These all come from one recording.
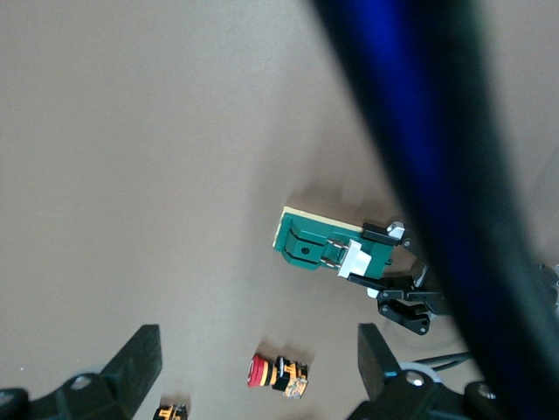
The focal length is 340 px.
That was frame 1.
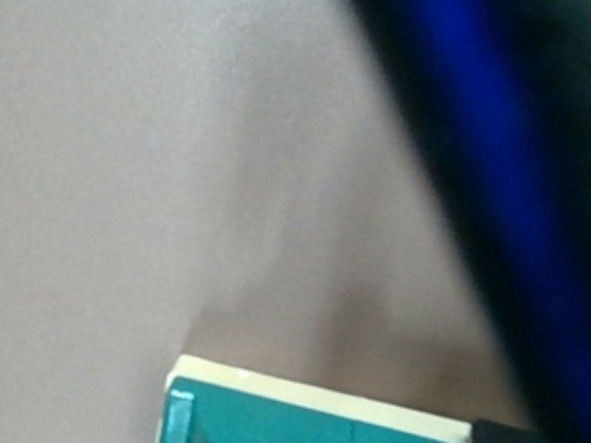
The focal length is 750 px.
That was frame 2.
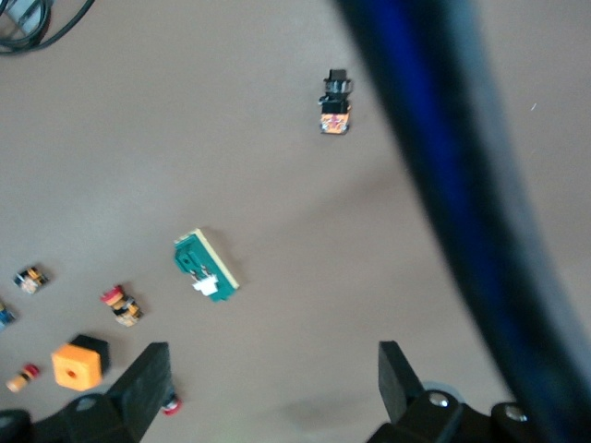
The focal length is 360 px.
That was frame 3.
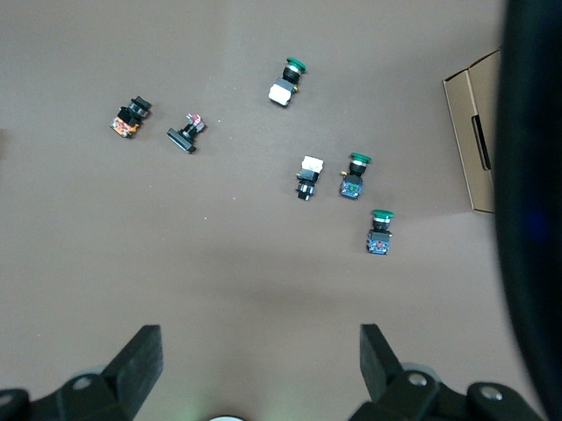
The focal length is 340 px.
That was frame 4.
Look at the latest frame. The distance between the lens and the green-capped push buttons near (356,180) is 0.608 m.
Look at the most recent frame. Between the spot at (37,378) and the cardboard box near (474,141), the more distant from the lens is the spot at (37,378).
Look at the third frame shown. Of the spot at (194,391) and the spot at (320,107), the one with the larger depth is the spot at (194,391).
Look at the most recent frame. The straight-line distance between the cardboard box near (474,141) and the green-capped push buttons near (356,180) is 0.201 m.
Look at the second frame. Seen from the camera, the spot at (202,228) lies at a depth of 0.212 m.
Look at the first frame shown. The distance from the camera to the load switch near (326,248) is 0.342 m.
